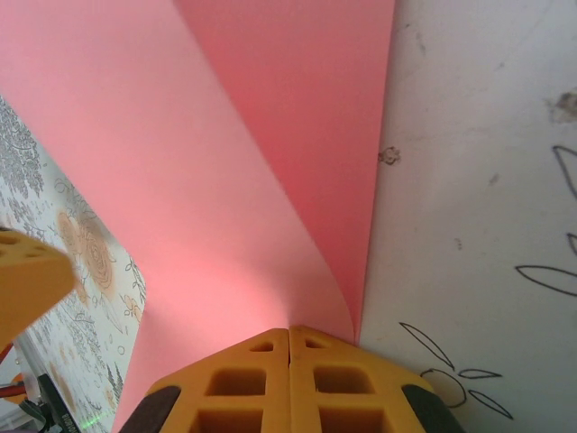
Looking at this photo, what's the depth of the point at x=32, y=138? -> Depth: 0.19 m.
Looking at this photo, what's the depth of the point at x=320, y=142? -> Depth: 0.06 m.
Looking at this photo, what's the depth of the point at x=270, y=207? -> Depth: 0.08 m.
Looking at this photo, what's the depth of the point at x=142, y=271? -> Depth: 0.13 m.
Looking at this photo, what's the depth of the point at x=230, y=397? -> Depth: 0.06 m.
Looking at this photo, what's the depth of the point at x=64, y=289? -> Depth: 0.15 m.
